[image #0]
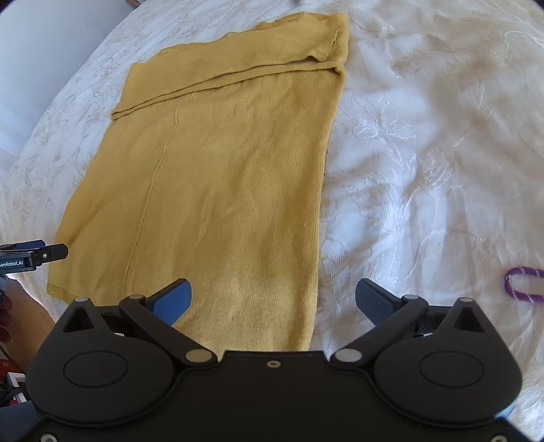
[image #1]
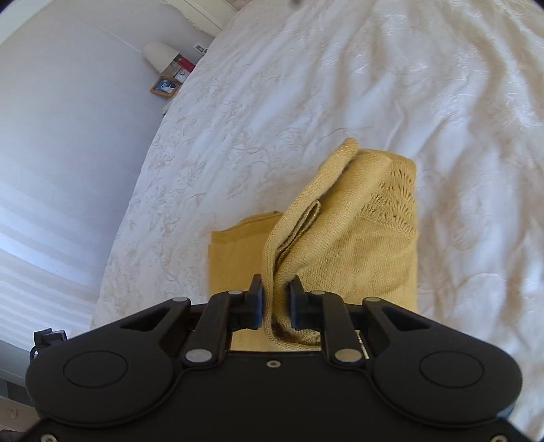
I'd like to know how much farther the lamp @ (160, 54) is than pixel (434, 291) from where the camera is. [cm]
roughly 113.9 cm
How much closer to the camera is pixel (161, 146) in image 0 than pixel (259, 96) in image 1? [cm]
20.4 cm
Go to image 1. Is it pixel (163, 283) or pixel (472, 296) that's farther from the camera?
pixel (163, 283)
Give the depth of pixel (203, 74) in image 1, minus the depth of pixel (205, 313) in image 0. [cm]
62.7 cm
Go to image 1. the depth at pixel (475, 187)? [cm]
roughly 17.5 cm
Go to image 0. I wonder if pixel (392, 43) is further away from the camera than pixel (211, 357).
yes
